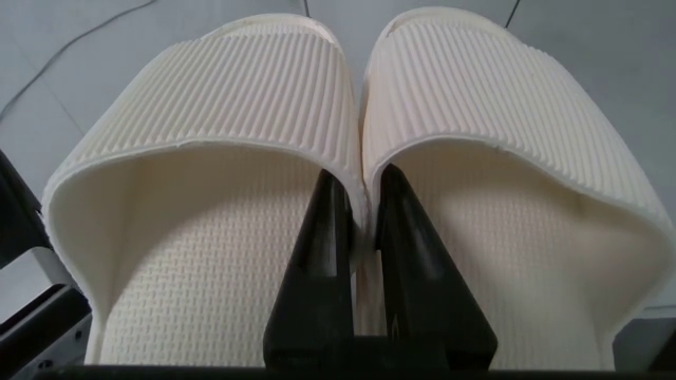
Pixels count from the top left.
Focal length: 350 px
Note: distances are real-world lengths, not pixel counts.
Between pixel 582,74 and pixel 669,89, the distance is eighty-five millimetres.
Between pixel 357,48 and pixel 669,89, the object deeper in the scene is pixel 357,48.
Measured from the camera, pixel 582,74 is three hundred eighty-six millimetres away.
